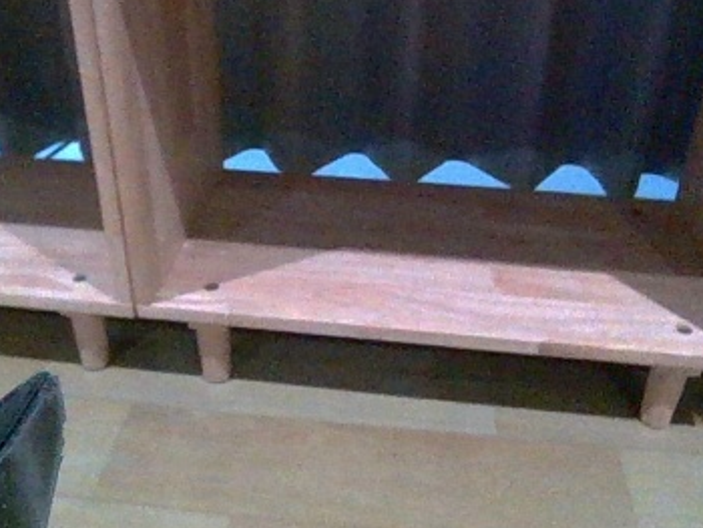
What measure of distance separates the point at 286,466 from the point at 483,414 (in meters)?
0.205

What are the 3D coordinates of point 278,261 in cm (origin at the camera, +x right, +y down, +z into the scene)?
(-7.8, -0.3, 84.9)

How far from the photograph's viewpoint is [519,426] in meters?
0.810

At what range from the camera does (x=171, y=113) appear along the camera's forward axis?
30.90 inches

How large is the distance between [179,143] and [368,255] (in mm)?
232

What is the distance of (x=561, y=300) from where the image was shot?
0.816m

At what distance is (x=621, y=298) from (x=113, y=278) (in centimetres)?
51.1

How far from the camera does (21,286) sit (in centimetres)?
80.3

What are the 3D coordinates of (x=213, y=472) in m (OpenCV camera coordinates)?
(-0.131, 0.197, 0.762)

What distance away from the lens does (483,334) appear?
0.779 m

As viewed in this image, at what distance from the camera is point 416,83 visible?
3.006ft

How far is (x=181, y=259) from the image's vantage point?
0.844 m

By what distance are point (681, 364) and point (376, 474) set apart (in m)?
0.301

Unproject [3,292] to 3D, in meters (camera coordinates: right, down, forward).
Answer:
(-0.353, 0.029, 0.797)

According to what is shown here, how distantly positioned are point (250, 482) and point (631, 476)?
0.358 metres

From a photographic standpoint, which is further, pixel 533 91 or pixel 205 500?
pixel 533 91

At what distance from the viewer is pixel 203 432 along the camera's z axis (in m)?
0.793

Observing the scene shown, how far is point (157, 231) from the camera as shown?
2.638 ft

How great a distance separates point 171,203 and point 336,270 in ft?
0.608

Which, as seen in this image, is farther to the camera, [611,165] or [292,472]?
[611,165]

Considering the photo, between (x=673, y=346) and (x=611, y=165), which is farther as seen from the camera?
(x=611, y=165)
